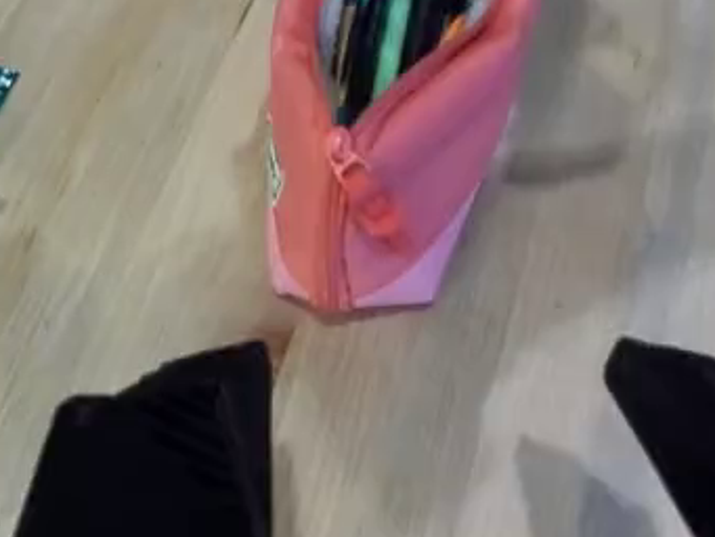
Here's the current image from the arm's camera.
Which of the spot at pixel (118, 496) and the spot at pixel (227, 231) is at the front, depth-wise?
=> The spot at pixel (118, 496)
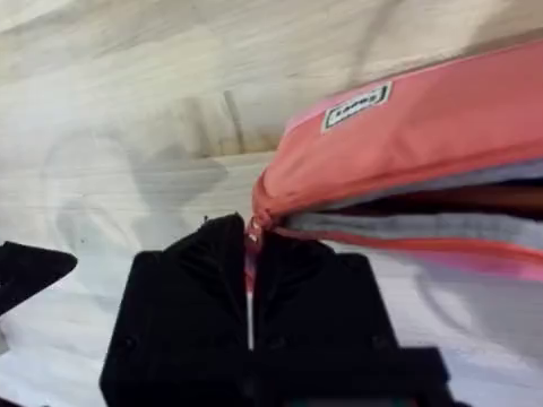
Which of the spot at pixel (455, 22) and the spot at pixel (49, 106) is at the front, depth-wise?
=> The spot at pixel (455, 22)
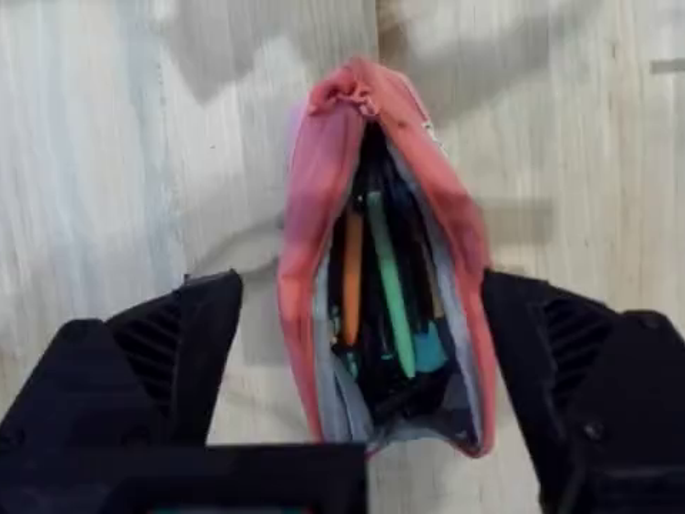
Which of the spot at pixel (674, 396) and the spot at pixel (176, 252) is at the front, depth-wise?
=> The spot at pixel (674, 396)
